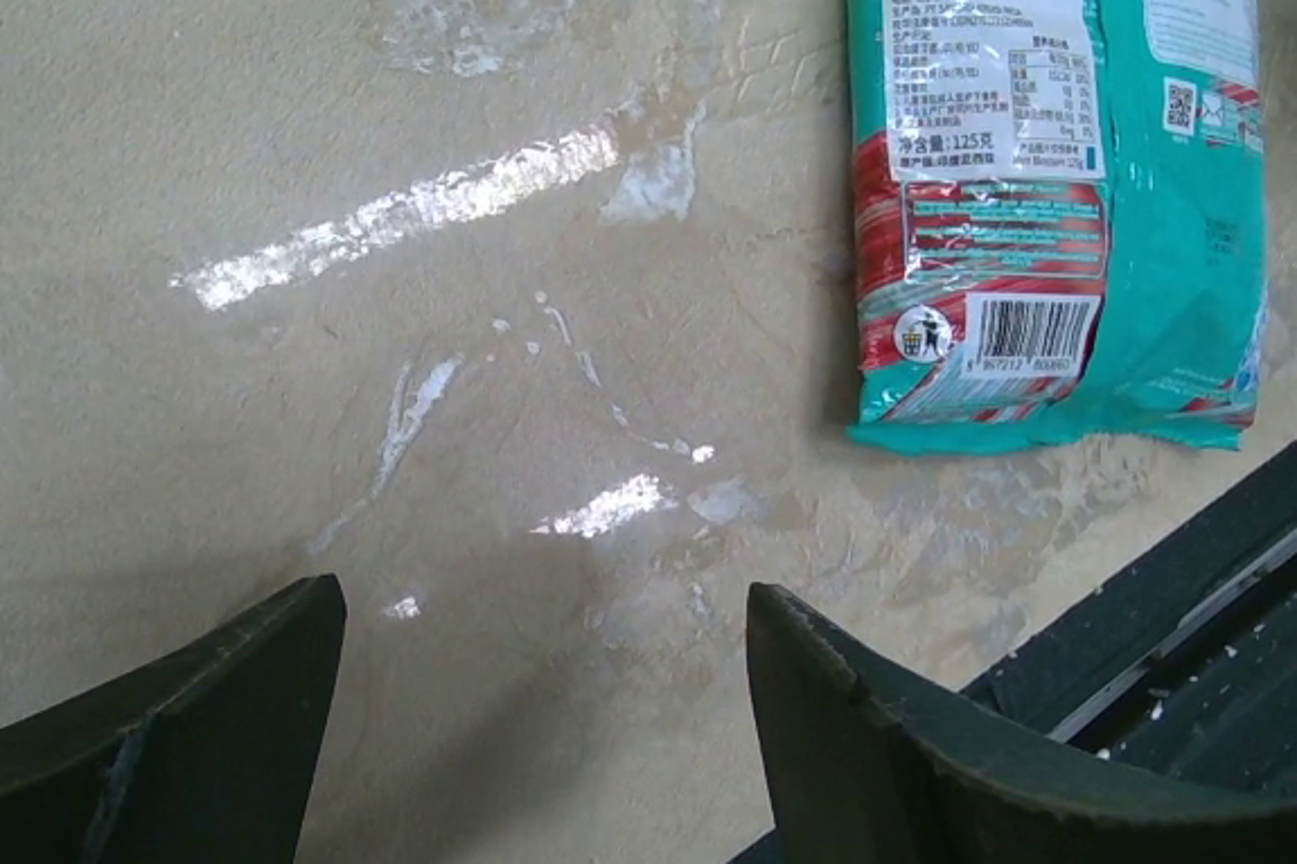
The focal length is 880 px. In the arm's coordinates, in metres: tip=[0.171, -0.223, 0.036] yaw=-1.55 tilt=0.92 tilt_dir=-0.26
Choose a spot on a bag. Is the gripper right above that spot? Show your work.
Bag: at (1059, 102)
Going straight down, the gripper lands at: (500, 587)
Gap right in the image ≈ 0.114 m
Gap up in the image ≈ 0.103 m
Image right, in the arm's axes = (cos(yaw), sin(yaw)) = (cos(-1.55), sin(-1.55)) = (0.021, -1.000)
Image up, in the arm's axes = (-sin(yaw), cos(yaw)) = (1.000, 0.021)
Move = gap right × image right + gap up × image up = 0.114 × (0.021, -1.000) + 0.103 × (1.000, 0.021) = (0.105, -0.112) m
Goal = tip + move = (0.171, -0.223) + (0.105, -0.112) = (0.276, -0.335) m
Length of the move = √(0.105² + (-0.112)²) = 0.154 m
Lined up (within 0.02 m)? 0.154 ≥ 0.02, so no
